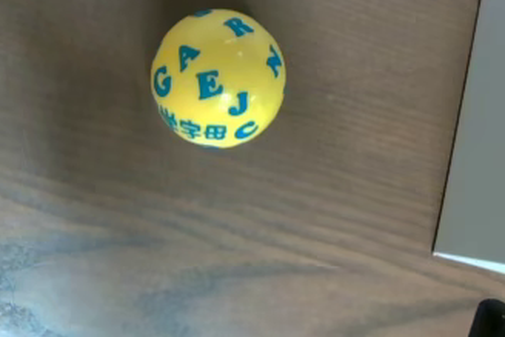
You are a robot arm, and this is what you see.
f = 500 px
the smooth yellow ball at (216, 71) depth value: 8.5 in
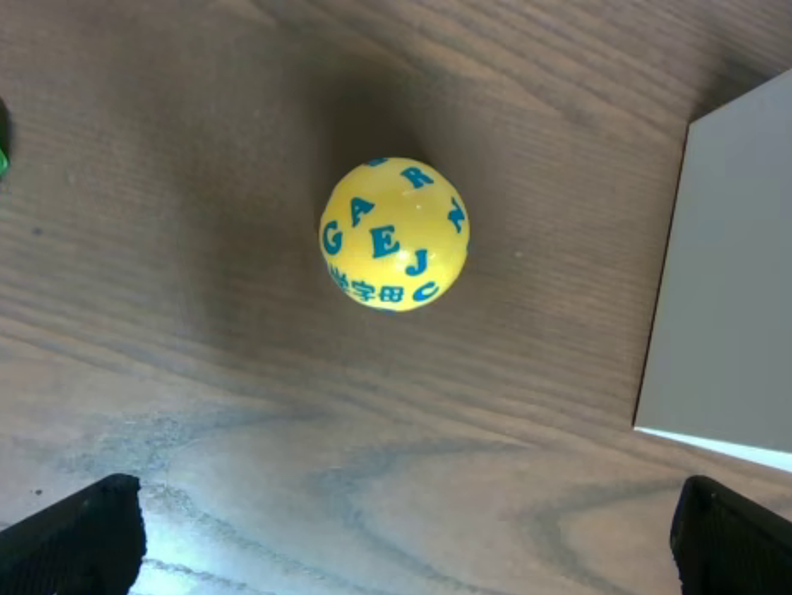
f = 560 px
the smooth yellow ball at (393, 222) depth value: 8.5 in
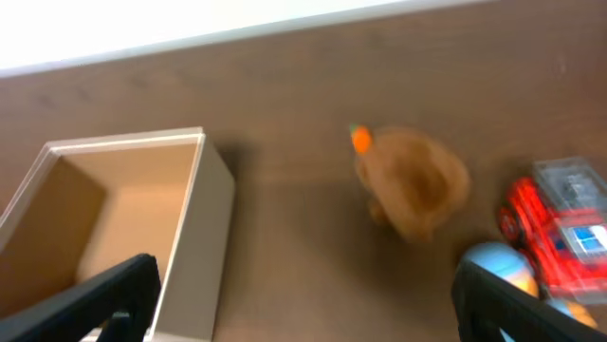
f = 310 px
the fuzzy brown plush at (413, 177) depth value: 10.8 in
